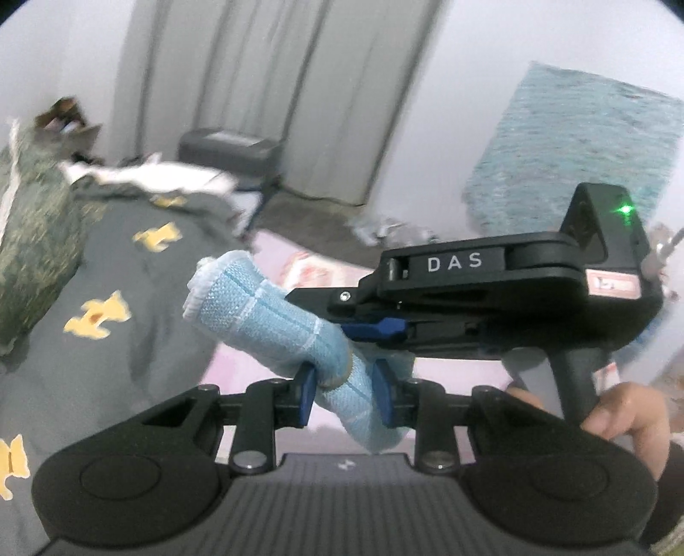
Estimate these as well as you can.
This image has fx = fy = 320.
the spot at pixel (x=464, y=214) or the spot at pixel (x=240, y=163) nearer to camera the spot at pixel (x=240, y=163)
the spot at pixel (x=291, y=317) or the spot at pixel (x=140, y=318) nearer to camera the spot at pixel (x=291, y=317)
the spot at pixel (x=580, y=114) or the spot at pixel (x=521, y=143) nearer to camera the spot at pixel (x=580, y=114)
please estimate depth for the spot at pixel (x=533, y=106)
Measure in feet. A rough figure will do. about 5ft
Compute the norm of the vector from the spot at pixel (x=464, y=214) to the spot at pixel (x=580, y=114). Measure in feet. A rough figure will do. about 4ft
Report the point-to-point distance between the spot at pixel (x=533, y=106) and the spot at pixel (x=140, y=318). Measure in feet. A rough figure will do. about 7ft
